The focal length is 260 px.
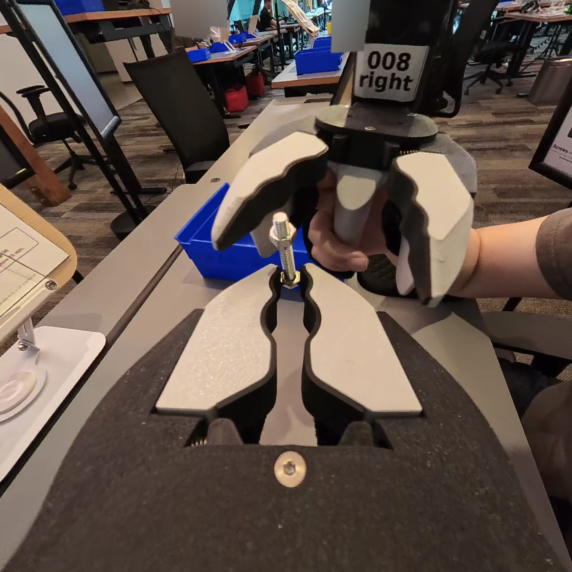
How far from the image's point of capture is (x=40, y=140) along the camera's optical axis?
2.52m

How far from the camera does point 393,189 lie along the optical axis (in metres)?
0.13

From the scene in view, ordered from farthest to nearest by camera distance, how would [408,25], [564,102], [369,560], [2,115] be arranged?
1. [2,115]
2. [564,102]
3. [408,25]
4. [369,560]

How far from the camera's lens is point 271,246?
6.26 inches

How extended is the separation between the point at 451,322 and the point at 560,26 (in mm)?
5738

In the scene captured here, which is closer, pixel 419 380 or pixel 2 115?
pixel 419 380

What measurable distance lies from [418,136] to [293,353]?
1.049 feet

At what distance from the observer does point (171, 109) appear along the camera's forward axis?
123.0cm

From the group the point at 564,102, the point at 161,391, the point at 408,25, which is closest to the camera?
the point at 161,391

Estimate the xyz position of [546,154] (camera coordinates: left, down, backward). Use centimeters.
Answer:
(-62.9, -31.7, -61.4)

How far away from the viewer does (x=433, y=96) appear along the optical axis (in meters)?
1.69

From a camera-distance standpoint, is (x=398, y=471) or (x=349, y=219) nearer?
(x=398, y=471)

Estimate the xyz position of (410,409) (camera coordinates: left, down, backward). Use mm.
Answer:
(-30, 30, -64)

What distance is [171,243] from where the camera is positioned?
0.63m

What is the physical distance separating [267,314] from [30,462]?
0.44 metres

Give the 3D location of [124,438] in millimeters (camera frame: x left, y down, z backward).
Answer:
(35, 33, -58)

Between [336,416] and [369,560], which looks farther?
[336,416]

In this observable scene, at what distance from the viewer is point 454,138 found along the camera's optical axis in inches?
102.00

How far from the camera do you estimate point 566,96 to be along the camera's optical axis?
21.36 inches

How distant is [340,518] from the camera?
44 mm

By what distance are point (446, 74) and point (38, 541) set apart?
2.41 metres

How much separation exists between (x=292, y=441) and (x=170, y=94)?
151.3cm

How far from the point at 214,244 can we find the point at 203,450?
0.236 feet
